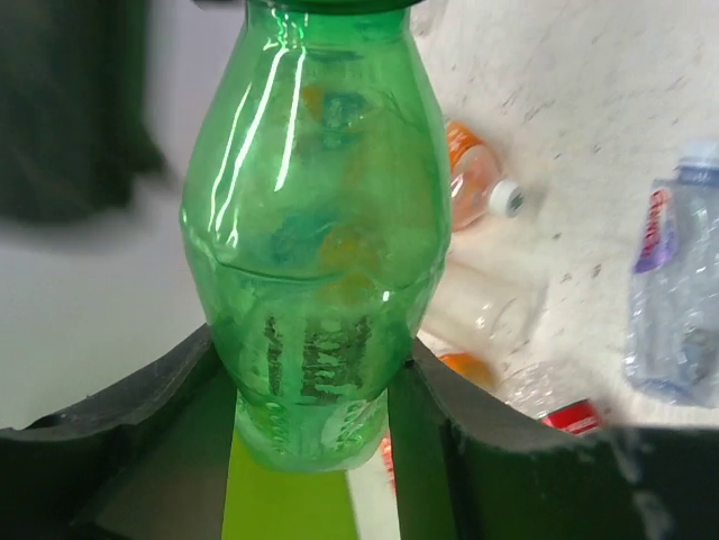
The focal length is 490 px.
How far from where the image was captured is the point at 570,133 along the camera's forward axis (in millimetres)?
435

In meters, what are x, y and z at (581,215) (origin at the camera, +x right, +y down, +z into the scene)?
(0.186, -0.046, 0.421)

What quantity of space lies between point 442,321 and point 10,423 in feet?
1.83

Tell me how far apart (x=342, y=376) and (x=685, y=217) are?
13.30 inches

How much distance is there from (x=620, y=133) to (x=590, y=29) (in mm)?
102

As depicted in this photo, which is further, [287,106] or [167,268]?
[167,268]

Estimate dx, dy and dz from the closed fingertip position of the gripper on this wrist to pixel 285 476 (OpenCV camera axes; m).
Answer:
(-0.062, 0.196, 0.350)

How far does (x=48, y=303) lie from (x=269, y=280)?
25.18 inches

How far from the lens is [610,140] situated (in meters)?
0.41

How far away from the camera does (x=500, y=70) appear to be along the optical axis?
19.25 inches

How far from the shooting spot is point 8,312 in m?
0.57

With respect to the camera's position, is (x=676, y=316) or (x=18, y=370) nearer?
(x=676, y=316)

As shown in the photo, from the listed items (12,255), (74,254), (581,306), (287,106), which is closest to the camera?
(287,106)

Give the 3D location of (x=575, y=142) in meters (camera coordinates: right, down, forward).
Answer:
(0.186, -0.110, 0.431)

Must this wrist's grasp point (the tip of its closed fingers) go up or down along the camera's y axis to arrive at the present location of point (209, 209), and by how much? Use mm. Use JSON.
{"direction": "up", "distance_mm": 30}

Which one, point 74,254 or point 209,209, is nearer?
point 209,209

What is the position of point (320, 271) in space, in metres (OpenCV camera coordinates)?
(-0.008, 0.000, 0.092)

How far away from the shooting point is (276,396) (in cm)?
11.0

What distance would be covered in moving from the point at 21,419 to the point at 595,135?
0.73m

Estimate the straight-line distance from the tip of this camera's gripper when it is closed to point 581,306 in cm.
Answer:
32.9

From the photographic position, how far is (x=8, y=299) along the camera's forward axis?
1.861 feet

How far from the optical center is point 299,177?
0.287 ft

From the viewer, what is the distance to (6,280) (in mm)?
563

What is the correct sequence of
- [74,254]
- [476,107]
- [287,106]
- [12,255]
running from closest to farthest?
[287,106] → [476,107] → [12,255] → [74,254]

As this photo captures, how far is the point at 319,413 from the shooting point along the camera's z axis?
0.376ft

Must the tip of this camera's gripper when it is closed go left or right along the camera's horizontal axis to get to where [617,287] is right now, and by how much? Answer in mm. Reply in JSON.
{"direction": "right", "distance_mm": 218}

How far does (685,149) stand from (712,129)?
0.04m
